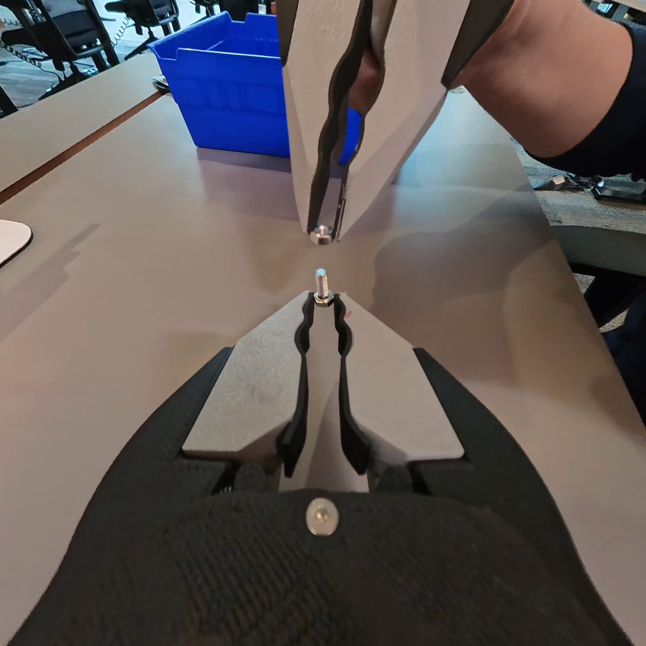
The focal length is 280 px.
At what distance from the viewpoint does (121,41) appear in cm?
321.7

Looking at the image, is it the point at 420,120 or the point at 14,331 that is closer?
the point at 420,120

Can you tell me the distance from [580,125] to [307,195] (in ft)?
0.801

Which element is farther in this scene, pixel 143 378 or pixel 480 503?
pixel 143 378

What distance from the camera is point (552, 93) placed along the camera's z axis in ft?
0.638

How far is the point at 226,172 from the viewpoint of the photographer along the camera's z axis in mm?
350

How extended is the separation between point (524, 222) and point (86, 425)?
1.385 feet

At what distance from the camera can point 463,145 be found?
404 mm

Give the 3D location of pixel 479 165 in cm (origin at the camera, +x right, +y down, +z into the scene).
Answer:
(20.9, -21.0, 37.2)

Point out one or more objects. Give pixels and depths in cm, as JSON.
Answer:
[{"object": "nut", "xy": [321, 234], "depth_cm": 12.1}, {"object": "small silver threaded bolt", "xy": [321, 281], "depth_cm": 13.2}, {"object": "grey-beige laminate worktop", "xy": [135, 239], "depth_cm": 27.4}]

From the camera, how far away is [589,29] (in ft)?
0.576

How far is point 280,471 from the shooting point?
156 mm

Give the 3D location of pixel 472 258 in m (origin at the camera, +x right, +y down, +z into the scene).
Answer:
(0.143, -0.061, 0.267)

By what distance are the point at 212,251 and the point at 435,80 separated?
8.74 inches

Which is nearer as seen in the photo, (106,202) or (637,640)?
(637,640)

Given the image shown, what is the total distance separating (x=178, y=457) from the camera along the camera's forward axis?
0.064m

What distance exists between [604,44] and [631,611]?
323 mm

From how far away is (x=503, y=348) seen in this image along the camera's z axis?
210mm
